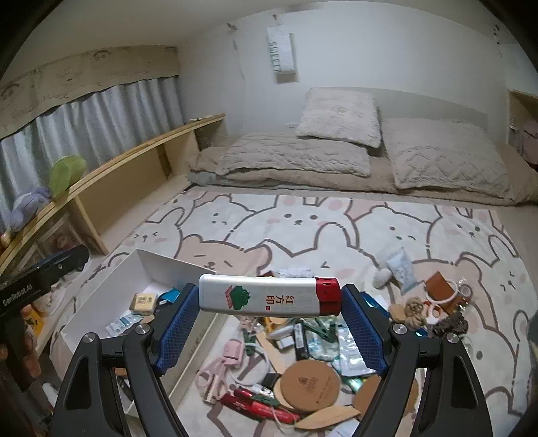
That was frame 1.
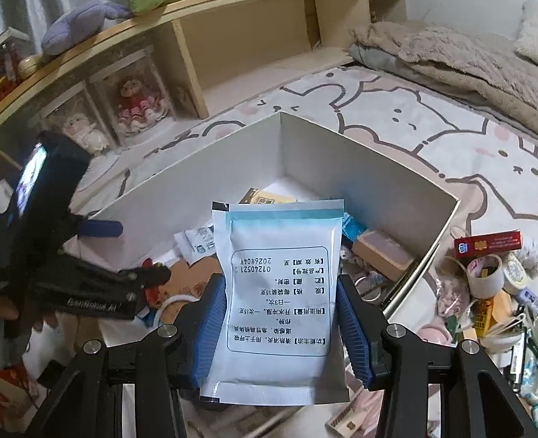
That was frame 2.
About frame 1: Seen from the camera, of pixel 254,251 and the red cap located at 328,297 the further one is pixel 254,251.
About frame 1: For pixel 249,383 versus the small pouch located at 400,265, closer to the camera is pixel 249,383.
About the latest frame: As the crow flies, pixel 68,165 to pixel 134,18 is 42.8 centimetres.
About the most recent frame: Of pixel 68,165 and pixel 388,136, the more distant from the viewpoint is pixel 388,136.
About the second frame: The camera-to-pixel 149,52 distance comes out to 46.1 centimetres.
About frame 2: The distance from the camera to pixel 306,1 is 77.7 centimetres.
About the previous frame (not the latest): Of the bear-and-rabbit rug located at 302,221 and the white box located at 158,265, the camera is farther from the bear-and-rabbit rug.
